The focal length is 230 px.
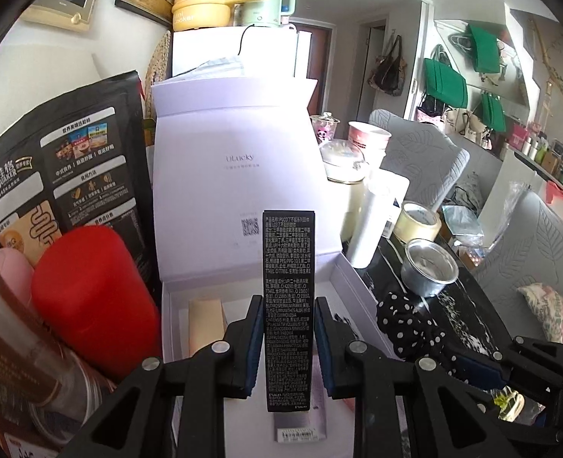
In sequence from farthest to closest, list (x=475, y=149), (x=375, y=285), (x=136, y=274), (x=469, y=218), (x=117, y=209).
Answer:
1. (x=475, y=149)
2. (x=469, y=218)
3. (x=375, y=285)
4. (x=117, y=209)
5. (x=136, y=274)

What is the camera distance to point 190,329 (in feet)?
0.652

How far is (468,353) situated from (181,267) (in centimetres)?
26.3

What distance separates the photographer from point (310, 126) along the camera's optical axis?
318mm

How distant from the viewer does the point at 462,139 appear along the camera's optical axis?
1.600m

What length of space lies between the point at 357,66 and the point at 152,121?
9.684 ft

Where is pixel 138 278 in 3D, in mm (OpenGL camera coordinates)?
(-123, -40, -169)

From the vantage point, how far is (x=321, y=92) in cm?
324.0

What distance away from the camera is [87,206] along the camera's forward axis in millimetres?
174

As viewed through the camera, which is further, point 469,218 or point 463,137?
point 463,137

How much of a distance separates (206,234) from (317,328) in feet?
0.614

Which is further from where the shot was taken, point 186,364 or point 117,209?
point 117,209

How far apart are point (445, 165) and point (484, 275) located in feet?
0.982

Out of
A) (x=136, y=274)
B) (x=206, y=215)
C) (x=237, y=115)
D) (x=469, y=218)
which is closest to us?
(x=136, y=274)

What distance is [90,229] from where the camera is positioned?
14.5cm

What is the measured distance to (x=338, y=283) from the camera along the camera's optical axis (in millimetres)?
298

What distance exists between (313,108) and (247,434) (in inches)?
157.18

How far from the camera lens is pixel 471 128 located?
154.7cm

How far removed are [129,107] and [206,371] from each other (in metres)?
0.242

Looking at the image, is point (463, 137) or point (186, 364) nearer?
point (186, 364)

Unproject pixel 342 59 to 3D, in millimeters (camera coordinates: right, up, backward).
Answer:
(822, 2366, -2534)

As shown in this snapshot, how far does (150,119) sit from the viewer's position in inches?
14.24

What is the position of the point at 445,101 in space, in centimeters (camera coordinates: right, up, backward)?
(125.2, 101.4, -126.5)
